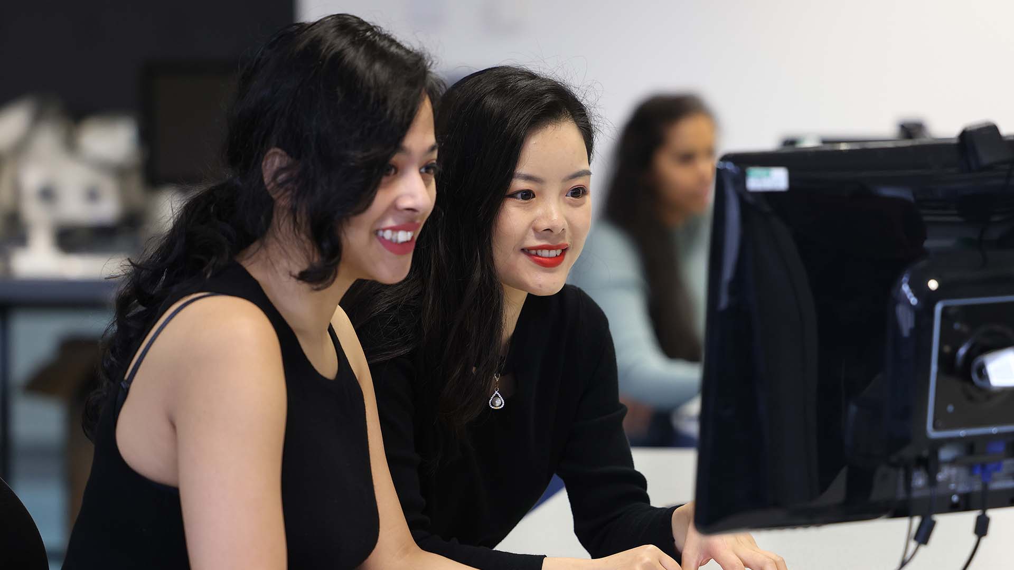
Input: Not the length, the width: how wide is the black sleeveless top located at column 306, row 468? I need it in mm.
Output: 342 mm
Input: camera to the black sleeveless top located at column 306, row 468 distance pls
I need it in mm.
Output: 1780 mm
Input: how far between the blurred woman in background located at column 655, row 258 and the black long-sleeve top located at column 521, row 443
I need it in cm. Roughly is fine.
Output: 135 cm
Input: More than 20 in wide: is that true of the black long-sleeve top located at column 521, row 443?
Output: No
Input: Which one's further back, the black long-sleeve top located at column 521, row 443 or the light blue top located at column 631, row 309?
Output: The light blue top
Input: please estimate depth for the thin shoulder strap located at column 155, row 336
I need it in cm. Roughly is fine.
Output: 174 cm
